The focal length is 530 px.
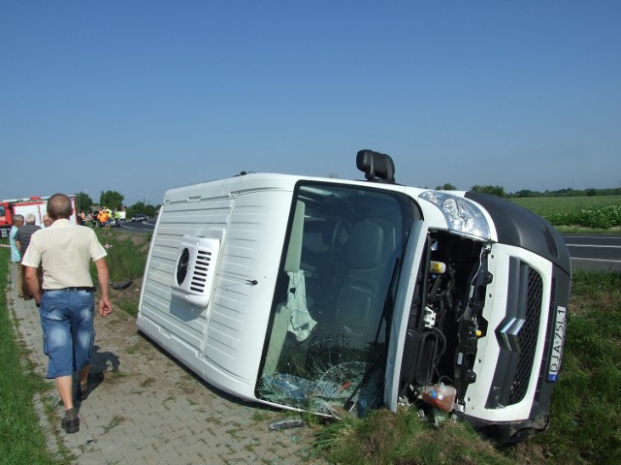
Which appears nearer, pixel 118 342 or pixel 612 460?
pixel 612 460

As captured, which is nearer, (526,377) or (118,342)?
(526,377)

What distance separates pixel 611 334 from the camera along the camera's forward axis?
5246 millimetres

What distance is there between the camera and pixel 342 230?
4.08m

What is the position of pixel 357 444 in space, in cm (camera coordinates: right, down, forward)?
(31, 138, 343)

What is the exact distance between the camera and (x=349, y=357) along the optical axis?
12.8 ft

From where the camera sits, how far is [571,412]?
4477 millimetres

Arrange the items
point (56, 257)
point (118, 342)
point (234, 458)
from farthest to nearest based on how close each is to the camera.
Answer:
point (118, 342) → point (56, 257) → point (234, 458)

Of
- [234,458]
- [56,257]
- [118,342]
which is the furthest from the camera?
[118,342]

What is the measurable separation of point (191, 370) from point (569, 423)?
11.4 feet

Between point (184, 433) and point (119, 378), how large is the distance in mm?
1685

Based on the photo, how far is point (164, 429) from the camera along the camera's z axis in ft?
13.4

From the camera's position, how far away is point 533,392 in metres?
3.81

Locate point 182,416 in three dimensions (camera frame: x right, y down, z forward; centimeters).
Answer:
(-106, 152, 435)

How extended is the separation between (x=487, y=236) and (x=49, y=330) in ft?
11.5

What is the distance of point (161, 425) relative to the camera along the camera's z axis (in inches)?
164

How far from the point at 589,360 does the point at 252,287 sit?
333cm

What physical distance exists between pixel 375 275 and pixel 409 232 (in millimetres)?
415

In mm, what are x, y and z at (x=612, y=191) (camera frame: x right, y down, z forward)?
(34498, -4707, 60031)

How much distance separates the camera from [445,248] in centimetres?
400

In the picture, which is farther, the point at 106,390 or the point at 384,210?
the point at 106,390

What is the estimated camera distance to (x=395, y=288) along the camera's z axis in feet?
12.3

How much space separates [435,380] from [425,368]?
190mm
